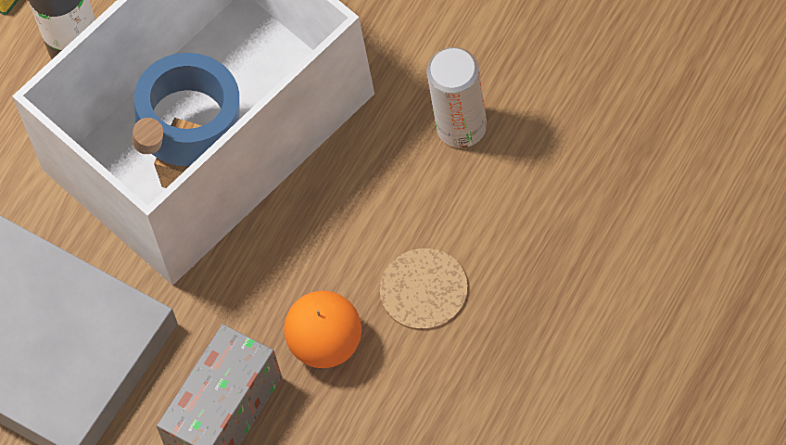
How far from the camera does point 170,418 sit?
11.483ft

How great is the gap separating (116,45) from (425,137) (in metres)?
0.338

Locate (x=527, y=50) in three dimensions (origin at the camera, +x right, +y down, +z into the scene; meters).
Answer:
(0.143, -0.182, 3.723)

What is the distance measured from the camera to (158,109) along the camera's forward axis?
12.235 ft

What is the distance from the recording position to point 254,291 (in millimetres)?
3632

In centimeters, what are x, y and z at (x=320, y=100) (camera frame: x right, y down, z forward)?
(-7.5, -12.6, 362.4)

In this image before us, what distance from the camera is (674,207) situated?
142.90 inches

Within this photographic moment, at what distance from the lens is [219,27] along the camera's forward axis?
376.5 cm

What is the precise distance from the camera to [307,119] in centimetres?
362.9

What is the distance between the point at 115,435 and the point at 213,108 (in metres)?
0.379

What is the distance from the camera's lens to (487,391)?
3561 millimetres

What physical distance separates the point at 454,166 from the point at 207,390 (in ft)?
1.230

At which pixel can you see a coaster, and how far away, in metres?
(424, 288), 3.611 metres

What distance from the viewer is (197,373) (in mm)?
3518

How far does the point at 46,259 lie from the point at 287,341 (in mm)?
273
